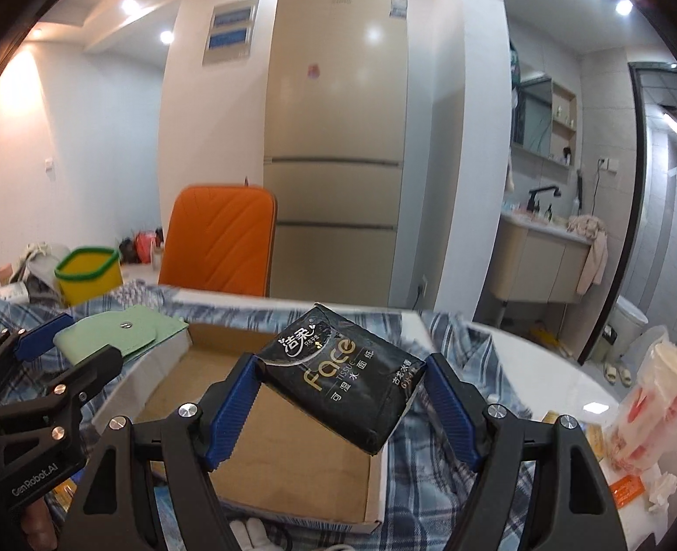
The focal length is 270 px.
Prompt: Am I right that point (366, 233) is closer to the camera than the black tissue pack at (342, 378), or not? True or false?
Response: false

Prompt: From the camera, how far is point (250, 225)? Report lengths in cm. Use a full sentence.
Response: The distance from the camera to point (250, 225) is 45.5 centimetres.

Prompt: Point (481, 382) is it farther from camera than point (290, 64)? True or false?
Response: false

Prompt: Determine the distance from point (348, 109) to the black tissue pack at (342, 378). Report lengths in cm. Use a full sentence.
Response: Measured in 3D, the distance from point (348, 109) to the black tissue pack at (342, 378) is 97.8 centimetres.

